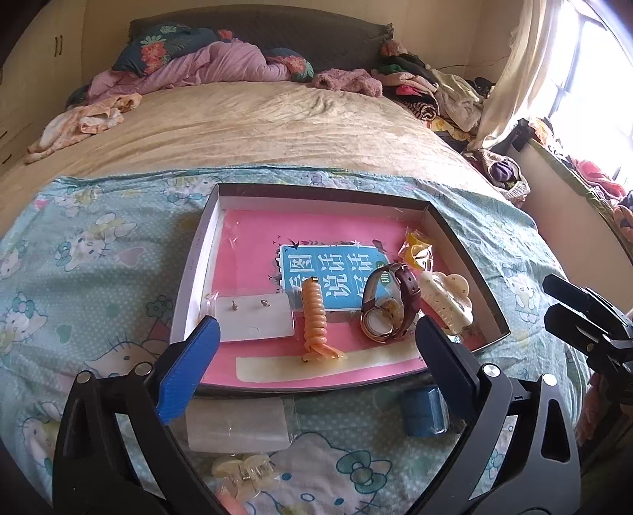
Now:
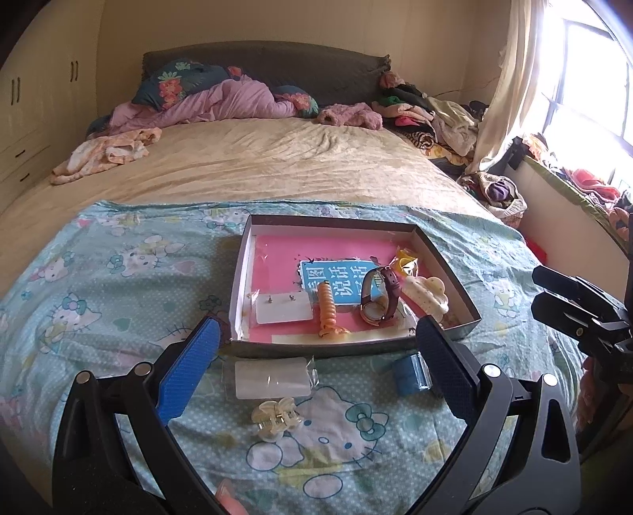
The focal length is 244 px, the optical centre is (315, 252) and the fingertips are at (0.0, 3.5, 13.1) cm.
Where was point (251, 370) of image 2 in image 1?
[207, 413]
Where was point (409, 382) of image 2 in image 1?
[422, 424]
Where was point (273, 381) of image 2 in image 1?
[237, 430]
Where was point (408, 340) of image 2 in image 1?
[425, 370]
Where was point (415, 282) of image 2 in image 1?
[432, 280]
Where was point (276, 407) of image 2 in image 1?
[242, 466]
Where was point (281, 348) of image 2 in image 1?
[247, 385]
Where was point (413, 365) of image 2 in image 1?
[430, 405]
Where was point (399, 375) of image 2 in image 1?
[410, 413]
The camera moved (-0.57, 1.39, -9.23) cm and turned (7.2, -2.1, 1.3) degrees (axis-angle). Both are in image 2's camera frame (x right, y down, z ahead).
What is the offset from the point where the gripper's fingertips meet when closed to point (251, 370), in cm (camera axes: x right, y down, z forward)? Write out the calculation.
Match in image 1: (207, 413)
Lens distortion: too large to triangulate
Depth by eye ≈ 20.5 cm
Right of the camera ≈ -6.1 cm
Down from the camera ≈ 11.1 cm
Offset = (right, down, depth) − fingertips = (-6.1, 11.1, 20.5) − (0.0, 3.5, 13.1) = (-6.1, 7.6, 7.4) cm
Between the fingers? no
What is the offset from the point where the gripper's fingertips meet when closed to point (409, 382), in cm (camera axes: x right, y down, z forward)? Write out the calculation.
Match in image 1: (422, 424)
Lens distortion: too large to triangulate
Depth by eye ≈ 21.4 cm
Right of the camera ≈ 9.7 cm
Down from the camera ≈ 13.4 cm
Offset = (right, down, depth) − fingertips = (9.7, 13.4, 21.4) − (0.0, 3.5, 13.1) = (9.7, 9.9, 8.3) cm
Between the fingers? no
